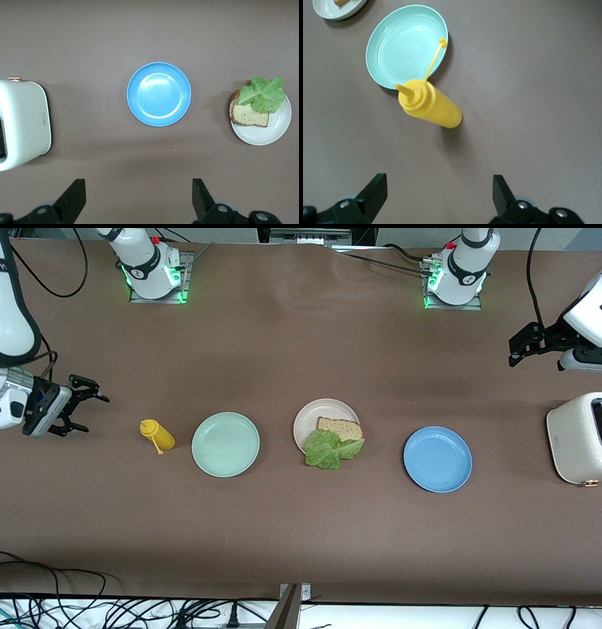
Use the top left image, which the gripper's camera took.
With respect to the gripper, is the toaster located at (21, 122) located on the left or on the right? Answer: left
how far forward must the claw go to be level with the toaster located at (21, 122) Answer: 27.7 centimetres
